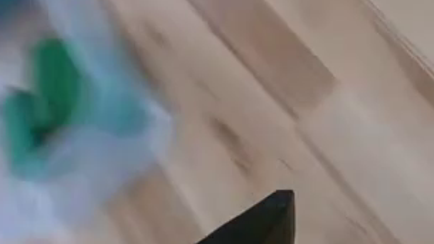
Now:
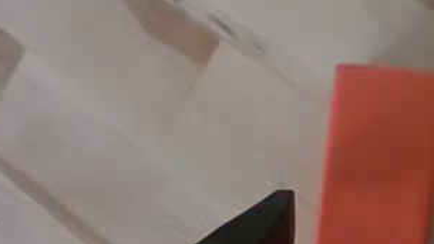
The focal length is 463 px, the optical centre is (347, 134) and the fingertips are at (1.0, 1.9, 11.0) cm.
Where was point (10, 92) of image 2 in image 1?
[326, 103]
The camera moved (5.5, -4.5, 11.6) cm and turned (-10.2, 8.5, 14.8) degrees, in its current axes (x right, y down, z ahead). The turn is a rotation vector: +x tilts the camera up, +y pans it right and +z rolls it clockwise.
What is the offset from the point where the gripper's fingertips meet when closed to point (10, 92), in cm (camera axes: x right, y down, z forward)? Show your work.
Same point in image 1: (326, 103)
Lens distortion: small
Without the rotation = (326, 103) rotated by (10.2, -8.5, -14.8) degrees = (237, 34)
Disparity in x = 237 - 10 = 227 px
Pixels from centre = 237 - 347 = -110 px
Depth = (focal length * move right - pixels from centre * move ahead) / disparity = (463 * 5.5 - (-110) * 11.6) / 227 = (2546.5 - (-1276)) / 227 = 3822.5 / 227 = 16.8 cm
Right of the camera ≈ -12.4 cm
Down from the camera ≈ -1.6 cm
Offset = (right, down, depth) - fingertips = (-12.4, -1.6, 16.8) - (1.0, 1.9, 11.0) = (-13.4, -3.5, 5.8) cm
Between the fingers? no
